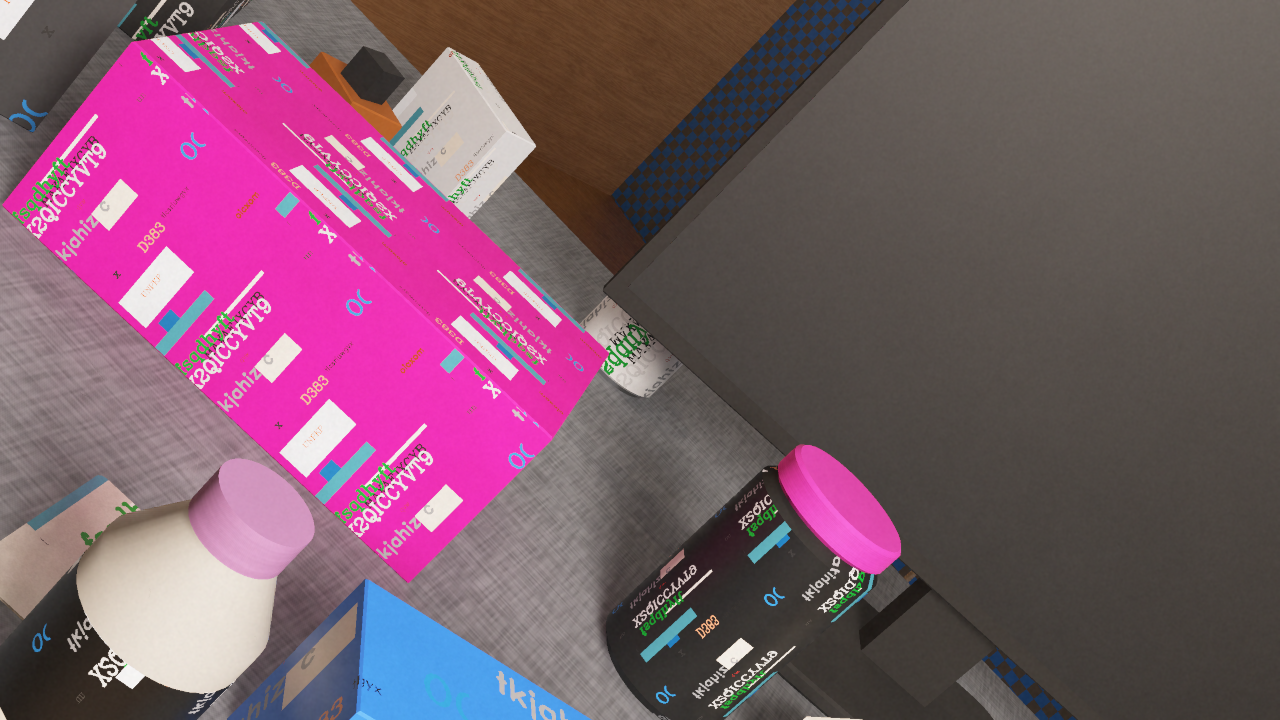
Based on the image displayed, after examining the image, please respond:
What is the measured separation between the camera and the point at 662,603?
734 millimetres

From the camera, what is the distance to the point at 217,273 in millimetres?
644

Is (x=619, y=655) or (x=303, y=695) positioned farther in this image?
(x=619, y=655)

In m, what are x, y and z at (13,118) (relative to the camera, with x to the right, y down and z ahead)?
(-0.275, -0.106, 0.707)

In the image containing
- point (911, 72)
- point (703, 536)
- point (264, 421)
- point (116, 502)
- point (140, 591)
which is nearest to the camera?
point (140, 591)

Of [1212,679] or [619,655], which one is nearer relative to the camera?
[619,655]

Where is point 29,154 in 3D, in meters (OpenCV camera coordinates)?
(-0.265, -0.089, 0.698)

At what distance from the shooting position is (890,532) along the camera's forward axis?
0.737 meters

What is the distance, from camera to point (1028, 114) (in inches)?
33.35

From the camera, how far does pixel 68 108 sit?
75.6 cm

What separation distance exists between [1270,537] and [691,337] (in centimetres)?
34.9

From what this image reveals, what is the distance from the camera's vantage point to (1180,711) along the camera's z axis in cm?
95.7

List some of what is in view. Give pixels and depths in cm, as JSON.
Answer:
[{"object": "block", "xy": [372, 75], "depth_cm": 95.8}, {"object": "jar", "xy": [751, 588], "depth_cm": 71.2}]

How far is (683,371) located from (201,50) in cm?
54.9

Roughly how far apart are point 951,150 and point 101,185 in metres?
0.439

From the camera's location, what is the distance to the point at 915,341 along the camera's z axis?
89.3 centimetres

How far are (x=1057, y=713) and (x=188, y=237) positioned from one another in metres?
3.312

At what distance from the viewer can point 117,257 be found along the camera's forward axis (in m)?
0.649
